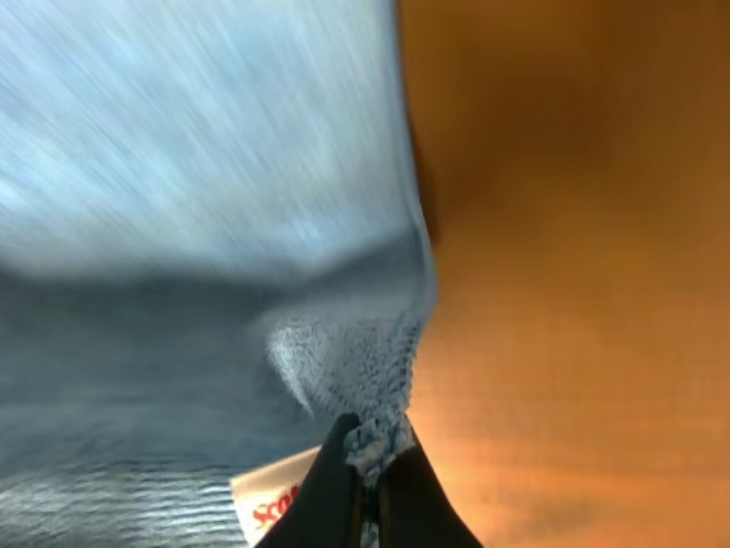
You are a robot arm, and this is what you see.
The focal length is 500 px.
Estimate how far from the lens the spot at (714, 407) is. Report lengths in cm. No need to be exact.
16
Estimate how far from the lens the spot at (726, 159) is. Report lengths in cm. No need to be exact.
15
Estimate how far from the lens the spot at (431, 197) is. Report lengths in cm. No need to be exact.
16
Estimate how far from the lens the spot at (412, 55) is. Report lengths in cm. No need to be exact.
16
